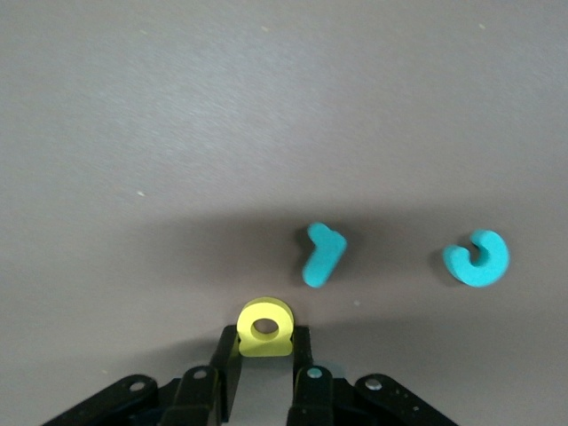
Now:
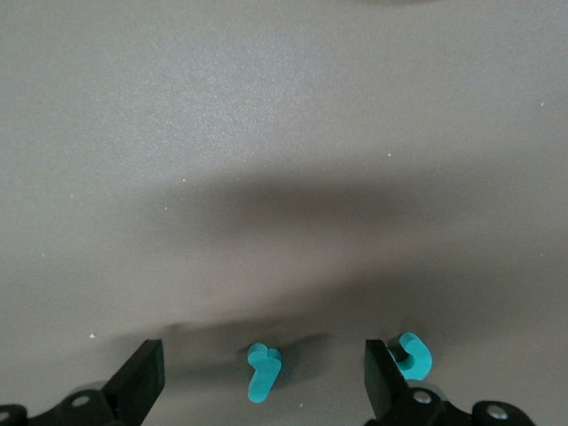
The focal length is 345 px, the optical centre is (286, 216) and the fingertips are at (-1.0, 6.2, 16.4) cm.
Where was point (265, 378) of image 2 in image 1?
[326, 259]
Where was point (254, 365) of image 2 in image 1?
[315, 240]
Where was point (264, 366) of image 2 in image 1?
[326, 242]
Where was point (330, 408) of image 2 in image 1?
[388, 313]
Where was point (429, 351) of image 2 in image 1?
[507, 248]
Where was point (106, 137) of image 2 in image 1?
out of view
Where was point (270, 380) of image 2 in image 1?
[331, 261]
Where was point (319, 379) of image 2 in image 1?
[381, 277]
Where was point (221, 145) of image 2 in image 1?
out of view
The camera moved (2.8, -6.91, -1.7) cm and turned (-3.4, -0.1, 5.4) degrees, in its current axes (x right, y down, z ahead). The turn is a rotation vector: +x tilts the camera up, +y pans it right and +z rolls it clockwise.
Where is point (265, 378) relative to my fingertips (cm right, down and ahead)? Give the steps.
Match in image 1: (326, 259)
Lens distortion: small
Without the rotation = (326, 259) rotated by (3.4, 0.1, -5.4) degrees = (329, 234)
Disparity in y = 234 − 378 = -144 px
Pixels from centre = 234 − 216 = 18 px
Depth = (focal length × move down − pixels from centre × move ahead) / disparity = (345 × (-6.91) − 18 × (-1.7)) / (-144) = (-2383.95 − (-30.6)) / (-144) = -2353.35 / (-144) = 16.3 cm
Right of the camera = (x − centre x) × depth / focal length = (265 − 286) × 16.3 / 345 = -1.0 cm
Down from the camera = (y − centre y) × depth / focal length = (378 − 216) × 16.3 / 345 = 7.7 cm
Offset = (right, down, depth) − fingertips = (-1.0, 7.7, 16.3) − (-1.0, 6.2, 16.4) = (0.0, 1.5, -0.1) cm
Between the fingers? maybe
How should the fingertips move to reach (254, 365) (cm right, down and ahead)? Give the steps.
Match in image 1: (315, 240)
Lens distortion: small
Without the rotation = (315, 240) rotated by (3.4, 0.1, -5.4) degrees = (317, 217)
Disparity in y = 217 − 365 = -148 px
Pixels from centre = 217 − 216 = 1 px
Depth = (focal length × move down − pixels from centre × move ahead) / disparity = (345 × (-6.91) − 1 × (-1.7)) / (-148) = (-2383.95 − (-1.7)) / (-148) = -2382.25 / (-148) = 16.1 cm
Right of the camera = (x − centre x) × depth / focal length = (254 − 286) × 16.1 / 345 = -1.5 cm
Down from the camera = (y − centre y) × depth / focal length = (365 − 216) × 16.1 / 345 = 7.0 cm
Offset = (right, down, depth) − fingertips = (-1.5, 7.0, 16.1) − (-1.0, 6.2, 16.4) = (-0.5, 0.8, -0.3) cm
Between the fingers? yes
